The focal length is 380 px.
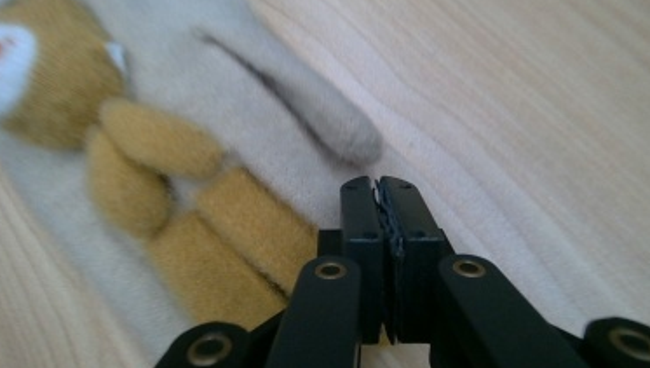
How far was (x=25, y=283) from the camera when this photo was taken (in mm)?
129

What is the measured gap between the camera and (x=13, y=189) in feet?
0.459

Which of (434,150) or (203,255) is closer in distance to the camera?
(203,255)

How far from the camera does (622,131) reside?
137 millimetres

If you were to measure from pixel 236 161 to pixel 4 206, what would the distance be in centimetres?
9.6

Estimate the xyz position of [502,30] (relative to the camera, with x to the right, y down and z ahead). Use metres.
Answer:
(0.074, -0.064, 0.153)

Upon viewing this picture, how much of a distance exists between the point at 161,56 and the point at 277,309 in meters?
0.075

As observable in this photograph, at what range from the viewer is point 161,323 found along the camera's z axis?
96 millimetres

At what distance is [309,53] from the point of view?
0.501 feet

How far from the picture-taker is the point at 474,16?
0.510 feet

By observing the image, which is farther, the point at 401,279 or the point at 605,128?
the point at 605,128

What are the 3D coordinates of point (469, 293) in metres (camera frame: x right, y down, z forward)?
(0.024, 0.018, 0.060)

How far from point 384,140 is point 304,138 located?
0.042 m

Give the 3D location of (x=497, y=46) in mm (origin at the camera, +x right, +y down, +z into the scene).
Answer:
(71, -56, 151)

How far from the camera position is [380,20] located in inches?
6.17

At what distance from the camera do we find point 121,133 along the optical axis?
0.097 meters

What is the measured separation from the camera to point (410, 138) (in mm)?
140

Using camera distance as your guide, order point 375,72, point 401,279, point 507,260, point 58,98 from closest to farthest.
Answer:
1. point 401,279
2. point 58,98
3. point 507,260
4. point 375,72

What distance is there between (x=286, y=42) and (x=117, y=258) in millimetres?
101

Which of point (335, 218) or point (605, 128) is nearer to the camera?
point (335, 218)

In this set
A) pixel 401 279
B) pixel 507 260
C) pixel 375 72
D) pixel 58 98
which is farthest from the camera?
pixel 375 72

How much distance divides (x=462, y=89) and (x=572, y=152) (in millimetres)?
47

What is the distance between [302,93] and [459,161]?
6.5 cm
